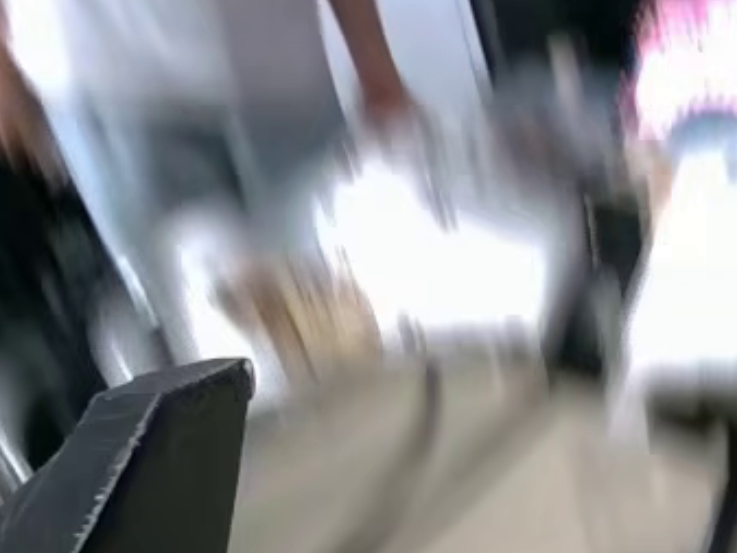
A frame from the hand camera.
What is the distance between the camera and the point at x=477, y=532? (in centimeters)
About 37 centimeters
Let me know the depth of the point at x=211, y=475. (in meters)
About 0.09 meters
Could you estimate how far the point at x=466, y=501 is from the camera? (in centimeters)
About 39 centimeters
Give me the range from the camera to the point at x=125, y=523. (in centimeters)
About 7 centimeters
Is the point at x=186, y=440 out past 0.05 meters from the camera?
Yep
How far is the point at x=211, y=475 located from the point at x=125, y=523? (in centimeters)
About 2 centimeters
